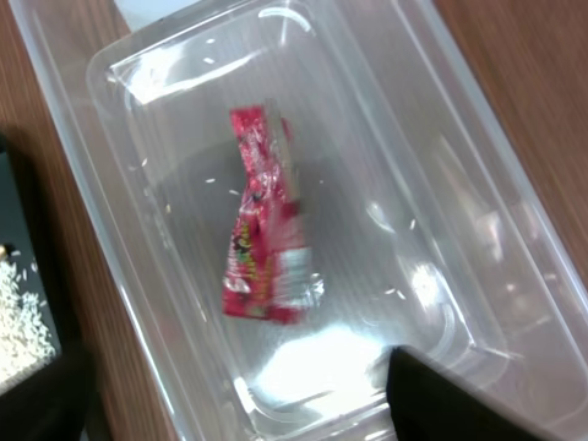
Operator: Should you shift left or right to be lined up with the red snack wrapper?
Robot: For alignment with the red snack wrapper, the direction of travel is right.
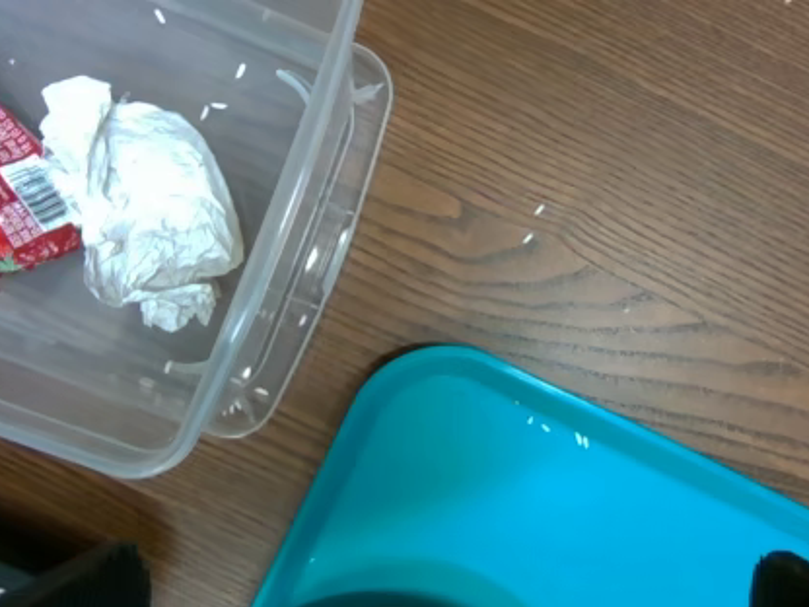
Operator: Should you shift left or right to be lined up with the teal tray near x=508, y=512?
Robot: For alignment with the teal tray, the direction of travel is right.
